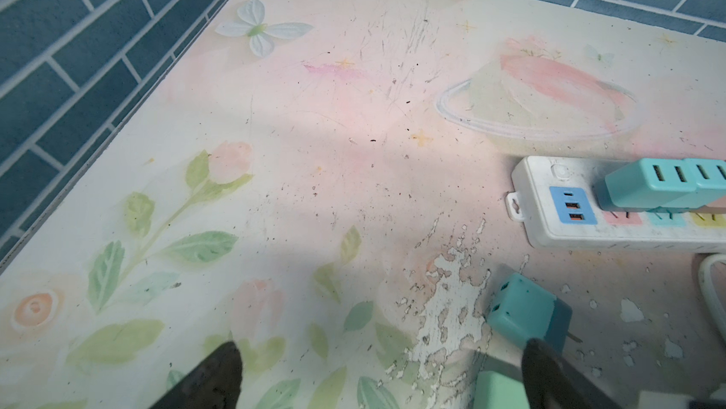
**Question:** what depth is the long white plastic power strip at pixel x=646, y=232 at
1) 24.8 cm
2) 7.2 cm
3) 10.9 cm
4) 16.4 cm
**Answer:** 1

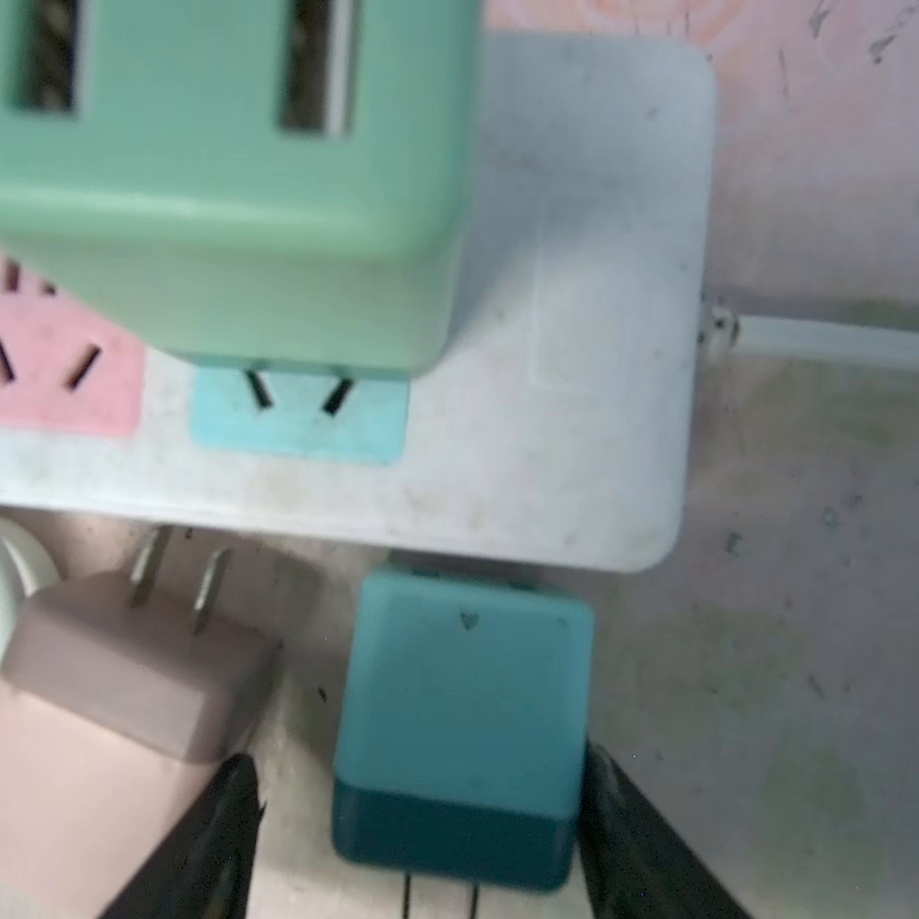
**Question:** what depth is the pink plug at pixel x=107, y=699 at
1) 13.5 cm
2) 8.6 cm
**Answer:** 2

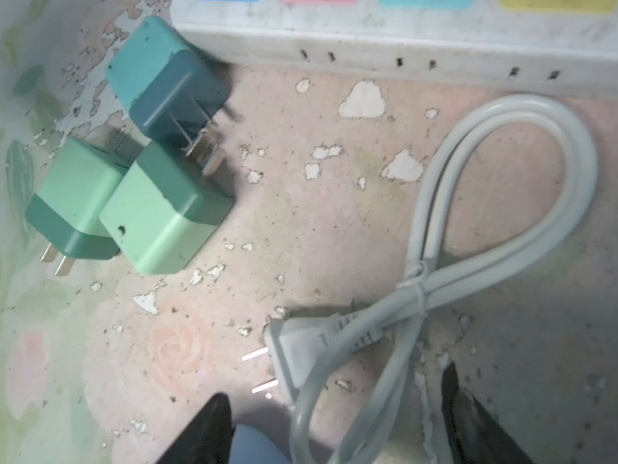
**Question:** what depth is the white two-pin plug at pixel x=295, y=358 at
1) 20.4 cm
2) 13.0 cm
3) 31.9 cm
4) 8.3 cm
**Answer:** 2

